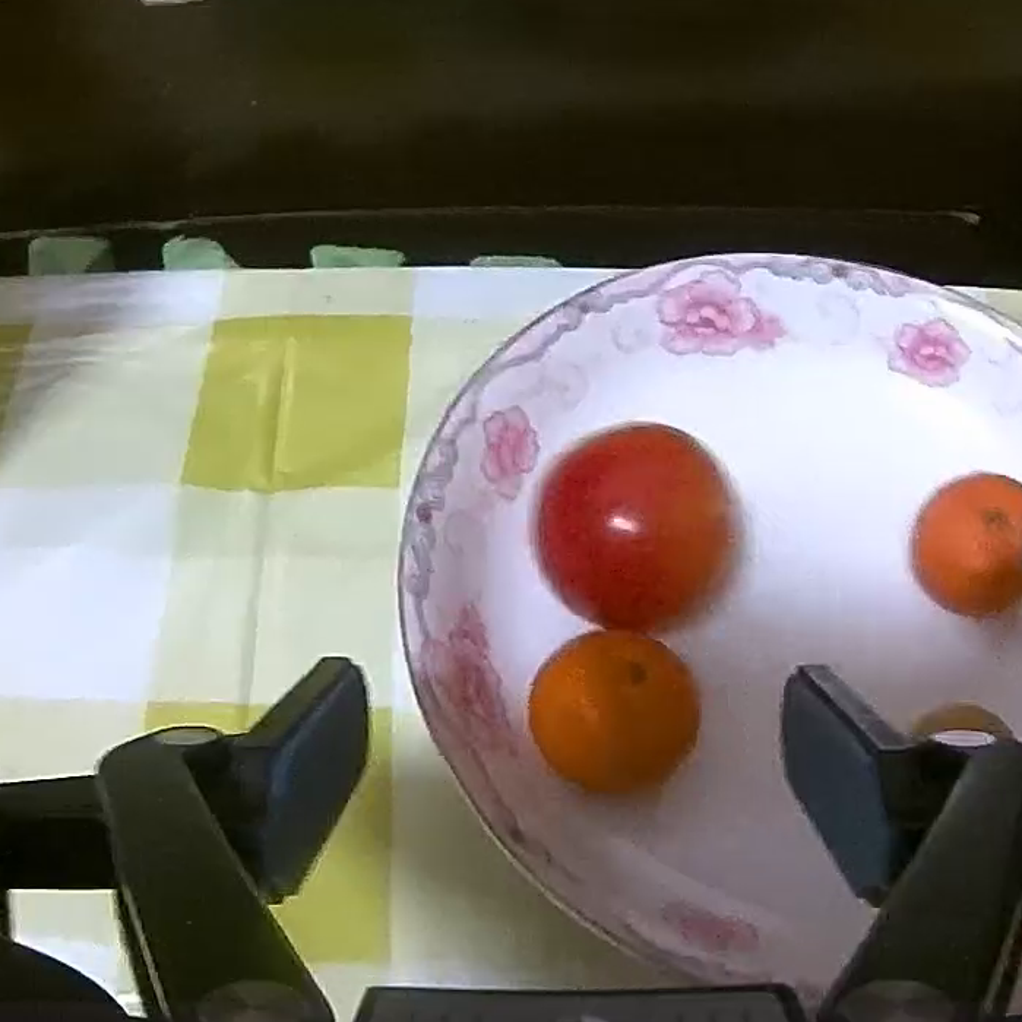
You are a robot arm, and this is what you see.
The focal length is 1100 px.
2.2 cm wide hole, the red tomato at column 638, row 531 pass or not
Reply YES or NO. NO.
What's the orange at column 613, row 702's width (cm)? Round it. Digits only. 3
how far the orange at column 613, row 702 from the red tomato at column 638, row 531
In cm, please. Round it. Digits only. 4
